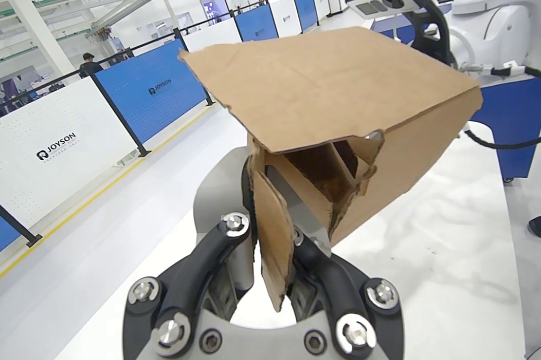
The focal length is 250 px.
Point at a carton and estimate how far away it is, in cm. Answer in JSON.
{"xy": [352, 114], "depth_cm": 8.6}
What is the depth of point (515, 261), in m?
0.29
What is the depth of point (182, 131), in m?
3.22
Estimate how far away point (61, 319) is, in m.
1.29
